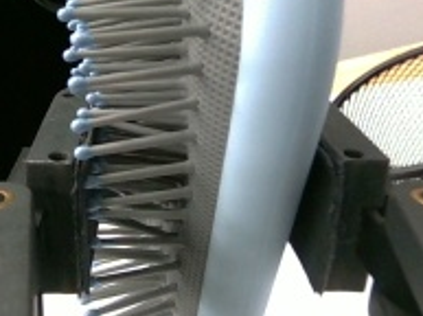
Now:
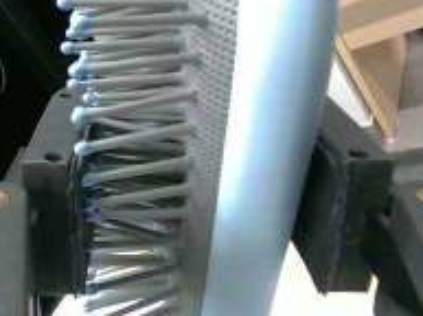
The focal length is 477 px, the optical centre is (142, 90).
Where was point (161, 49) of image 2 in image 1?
moved
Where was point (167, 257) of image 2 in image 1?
moved
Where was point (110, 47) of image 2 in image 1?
moved
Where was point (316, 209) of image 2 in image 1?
on the gripper
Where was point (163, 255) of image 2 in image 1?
moved
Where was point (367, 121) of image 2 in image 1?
out of view
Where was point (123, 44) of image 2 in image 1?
moved
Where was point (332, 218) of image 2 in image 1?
on the gripper
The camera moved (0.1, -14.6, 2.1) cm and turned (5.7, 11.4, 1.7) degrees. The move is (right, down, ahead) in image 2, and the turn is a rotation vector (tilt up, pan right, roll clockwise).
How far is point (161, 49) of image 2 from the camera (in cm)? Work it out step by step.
Same point in image 1: it moved, so can't triangulate
Depth by eye ≈ 8.3 cm
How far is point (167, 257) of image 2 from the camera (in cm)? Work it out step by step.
Same point in image 1: it moved, so can't triangulate
Depth by eye ≈ 8.8 cm
